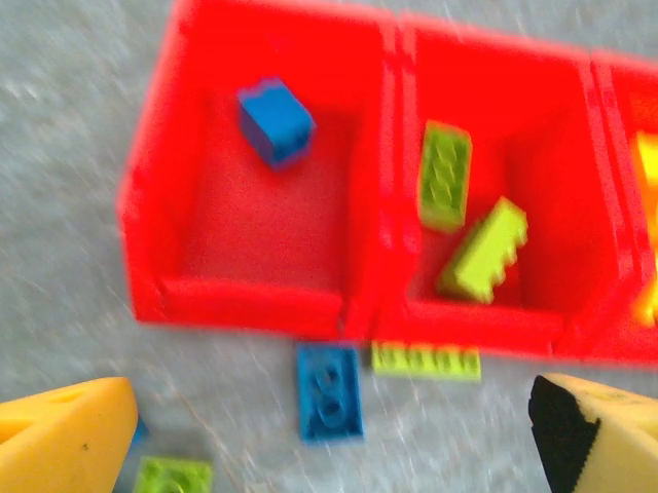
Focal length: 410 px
### To push the lime green studded plastic brick near <476, 269> off the nearer of the photo's left and right edges, which side of it do I poke, right or left? Answer in JSON.
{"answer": "left"}

### If the lime green studded plastic brick near <476, 269> and the blue lego near <278, 125> were accidentally swapped, on which side of the lime green studded plastic brick near <476, 269> would the blue lego near <278, 125> then be, left or right? Answer in JSON.
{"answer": "right"}

